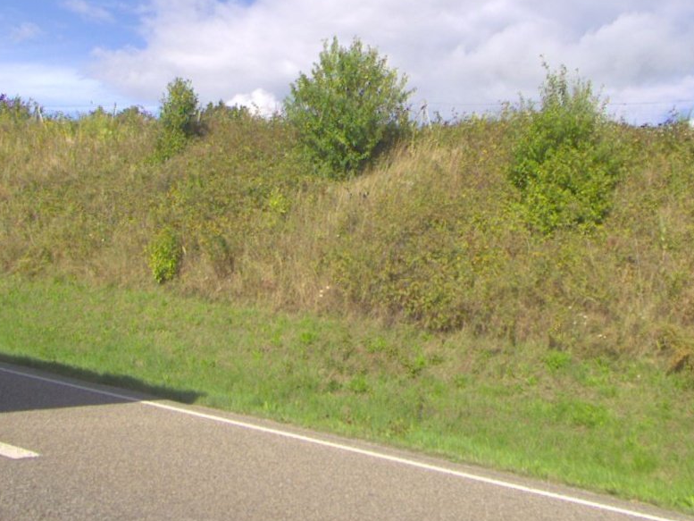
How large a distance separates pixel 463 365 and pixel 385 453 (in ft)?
19.0

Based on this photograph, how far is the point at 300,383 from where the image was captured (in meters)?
15.3

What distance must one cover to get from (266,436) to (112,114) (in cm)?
2706

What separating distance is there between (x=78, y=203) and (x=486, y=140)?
11223 millimetres

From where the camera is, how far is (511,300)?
15.8m

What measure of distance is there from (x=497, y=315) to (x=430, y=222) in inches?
124

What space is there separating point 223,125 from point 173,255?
858 cm

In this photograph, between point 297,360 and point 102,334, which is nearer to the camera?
point 297,360

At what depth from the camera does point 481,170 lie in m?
20.9

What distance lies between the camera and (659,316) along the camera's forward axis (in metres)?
15.5

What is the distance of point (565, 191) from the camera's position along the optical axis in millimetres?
18289

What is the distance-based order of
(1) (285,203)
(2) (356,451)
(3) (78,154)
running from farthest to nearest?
(3) (78,154), (1) (285,203), (2) (356,451)

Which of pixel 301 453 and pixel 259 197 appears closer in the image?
pixel 301 453

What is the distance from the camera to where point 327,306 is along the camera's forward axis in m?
17.6

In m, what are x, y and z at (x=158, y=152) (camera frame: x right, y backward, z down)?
(-5.70, -26.46, -3.13)

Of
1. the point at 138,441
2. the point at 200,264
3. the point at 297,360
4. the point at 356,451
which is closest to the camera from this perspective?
the point at 138,441

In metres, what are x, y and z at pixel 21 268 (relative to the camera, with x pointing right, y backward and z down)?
(-8.10, -21.55, 0.19)

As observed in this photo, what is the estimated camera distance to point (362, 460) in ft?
29.5

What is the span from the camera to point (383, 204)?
2067cm

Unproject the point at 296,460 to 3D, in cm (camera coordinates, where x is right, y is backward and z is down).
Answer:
(-50, -844, 187)

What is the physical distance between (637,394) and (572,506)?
20.3 ft

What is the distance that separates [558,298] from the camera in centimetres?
1578

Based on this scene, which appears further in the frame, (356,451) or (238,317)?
(238,317)
